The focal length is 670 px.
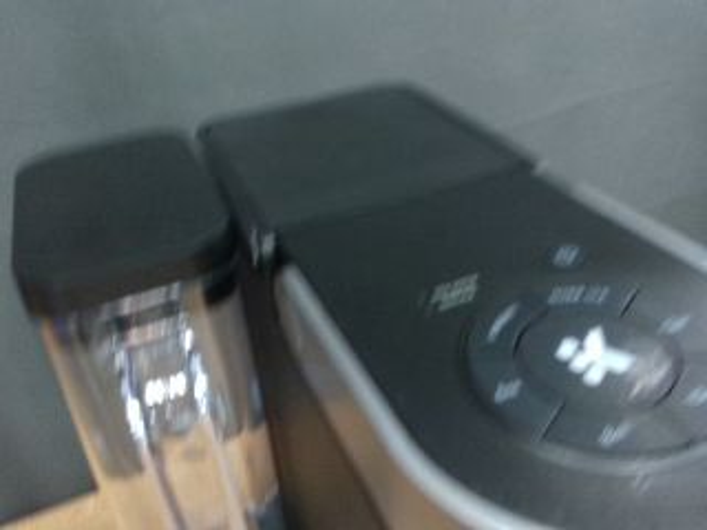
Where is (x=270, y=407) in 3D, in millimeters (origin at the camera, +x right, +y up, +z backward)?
(-41, -62, -294)

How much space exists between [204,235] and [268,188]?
0.038m

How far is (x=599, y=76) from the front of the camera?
62.9 centimetres

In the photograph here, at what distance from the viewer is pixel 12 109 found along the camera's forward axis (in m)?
0.430

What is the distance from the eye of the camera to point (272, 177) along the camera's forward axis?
0.922ft

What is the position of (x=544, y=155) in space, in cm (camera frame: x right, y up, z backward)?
(16.9, 10.2, -63.6)

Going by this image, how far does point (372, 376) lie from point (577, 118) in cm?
52.9

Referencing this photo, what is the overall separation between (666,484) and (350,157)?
0.189 meters

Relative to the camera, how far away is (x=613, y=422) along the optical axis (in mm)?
155

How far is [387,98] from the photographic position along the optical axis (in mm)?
350

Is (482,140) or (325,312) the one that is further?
(482,140)

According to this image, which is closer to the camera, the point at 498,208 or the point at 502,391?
the point at 502,391

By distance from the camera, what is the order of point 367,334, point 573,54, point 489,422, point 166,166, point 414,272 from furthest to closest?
point 573,54 → point 166,166 → point 414,272 → point 367,334 → point 489,422

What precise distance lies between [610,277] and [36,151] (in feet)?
1.259

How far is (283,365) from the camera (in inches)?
9.82

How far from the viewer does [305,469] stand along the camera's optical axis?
26.3 cm

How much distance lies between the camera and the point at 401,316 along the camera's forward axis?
0.195 metres

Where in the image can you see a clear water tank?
(151,398)
